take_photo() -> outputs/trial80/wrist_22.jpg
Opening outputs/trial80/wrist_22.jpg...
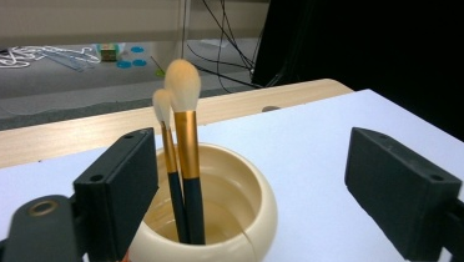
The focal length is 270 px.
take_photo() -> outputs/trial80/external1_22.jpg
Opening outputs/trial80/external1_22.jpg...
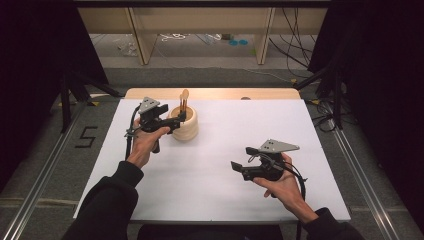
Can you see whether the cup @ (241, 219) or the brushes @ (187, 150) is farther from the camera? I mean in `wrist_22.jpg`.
The cup lies farther out.
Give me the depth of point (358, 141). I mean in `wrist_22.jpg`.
The depth is 0.3 ft.
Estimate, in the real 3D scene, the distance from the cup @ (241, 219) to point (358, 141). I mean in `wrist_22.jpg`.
Around 0.4 ft, point to point.
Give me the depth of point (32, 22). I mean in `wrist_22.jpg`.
Point (32, 22) sits about 4.0 ft away.
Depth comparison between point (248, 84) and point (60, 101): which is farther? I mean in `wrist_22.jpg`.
Point (248, 84).
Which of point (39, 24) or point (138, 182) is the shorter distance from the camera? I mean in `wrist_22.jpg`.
Going with point (138, 182).
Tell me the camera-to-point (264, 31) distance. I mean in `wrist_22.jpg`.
I'd say 4.6 ft.
